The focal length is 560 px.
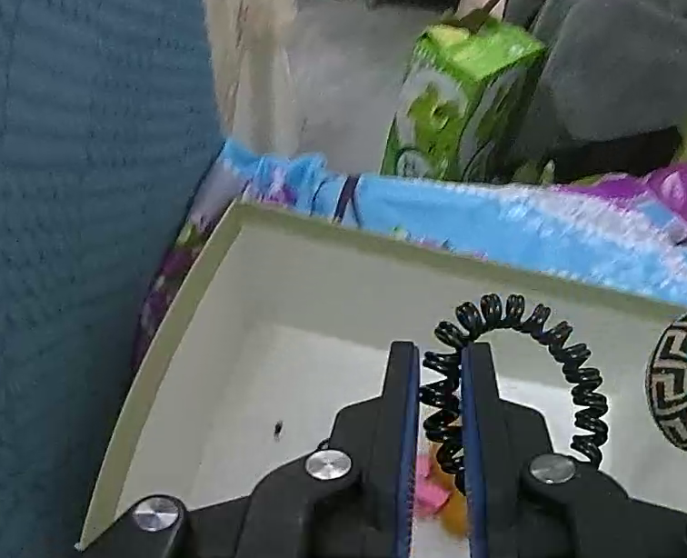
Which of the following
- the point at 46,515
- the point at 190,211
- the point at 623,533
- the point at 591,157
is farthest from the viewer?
the point at 591,157

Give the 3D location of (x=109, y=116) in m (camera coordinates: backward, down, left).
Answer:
(-0.237, -0.071, 0.112)

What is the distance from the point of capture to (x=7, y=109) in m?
0.161

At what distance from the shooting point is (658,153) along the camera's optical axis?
24.65 inches

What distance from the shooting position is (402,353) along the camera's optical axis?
116 millimetres

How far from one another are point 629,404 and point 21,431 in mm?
305

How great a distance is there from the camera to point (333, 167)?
1.041 m

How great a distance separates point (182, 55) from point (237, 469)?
0.775 feet

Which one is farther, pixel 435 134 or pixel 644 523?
pixel 435 134

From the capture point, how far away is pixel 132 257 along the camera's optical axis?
0.282 metres

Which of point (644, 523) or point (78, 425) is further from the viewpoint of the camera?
point (78, 425)

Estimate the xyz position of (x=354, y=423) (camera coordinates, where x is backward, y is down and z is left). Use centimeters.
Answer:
(-9.6, 2.5, -0.1)

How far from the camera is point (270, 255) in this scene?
29.4 cm

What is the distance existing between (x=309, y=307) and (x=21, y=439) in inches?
7.23

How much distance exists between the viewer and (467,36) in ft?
2.259

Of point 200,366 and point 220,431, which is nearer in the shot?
point 200,366

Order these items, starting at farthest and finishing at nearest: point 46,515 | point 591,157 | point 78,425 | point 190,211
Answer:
point 591,157 > point 190,211 > point 78,425 > point 46,515

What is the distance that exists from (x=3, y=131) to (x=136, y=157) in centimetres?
11.3

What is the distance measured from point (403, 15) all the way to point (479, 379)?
1483 mm

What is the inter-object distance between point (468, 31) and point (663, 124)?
298 mm

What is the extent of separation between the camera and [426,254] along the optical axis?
26.1 cm

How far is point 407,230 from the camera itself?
1.314 ft

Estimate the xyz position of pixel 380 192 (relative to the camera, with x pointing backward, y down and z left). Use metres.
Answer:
(-0.416, -0.065, -0.027)
